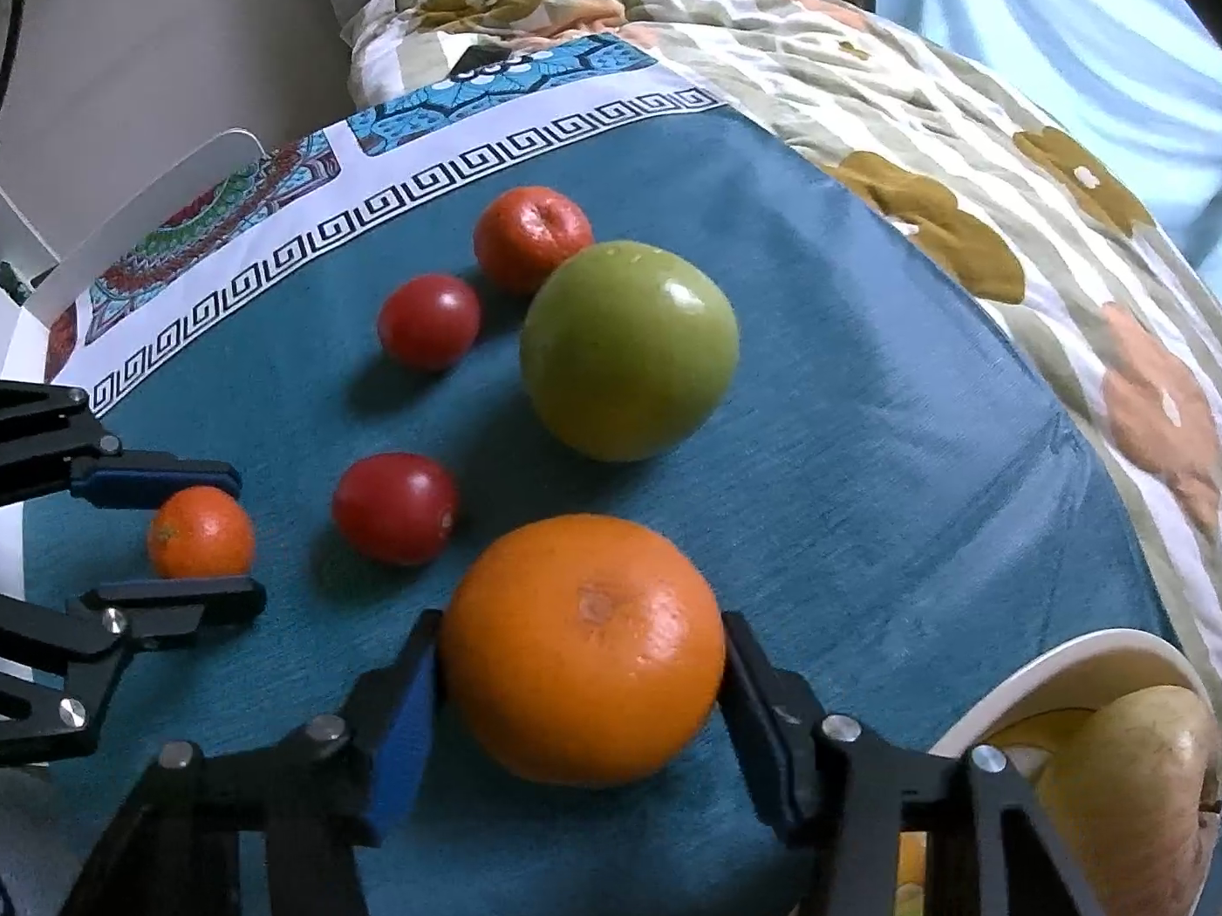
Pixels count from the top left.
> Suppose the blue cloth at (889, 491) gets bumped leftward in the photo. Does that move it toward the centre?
yes
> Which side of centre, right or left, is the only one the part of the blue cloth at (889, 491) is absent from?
left
